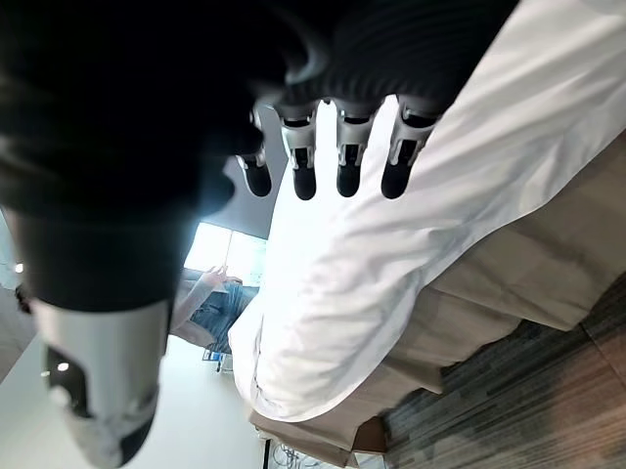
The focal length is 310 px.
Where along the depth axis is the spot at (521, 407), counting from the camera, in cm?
70
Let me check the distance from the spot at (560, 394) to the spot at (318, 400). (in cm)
49
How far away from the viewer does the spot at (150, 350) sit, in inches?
3
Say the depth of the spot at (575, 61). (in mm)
209
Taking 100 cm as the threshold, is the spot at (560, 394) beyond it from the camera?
No
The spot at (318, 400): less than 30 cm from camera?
No
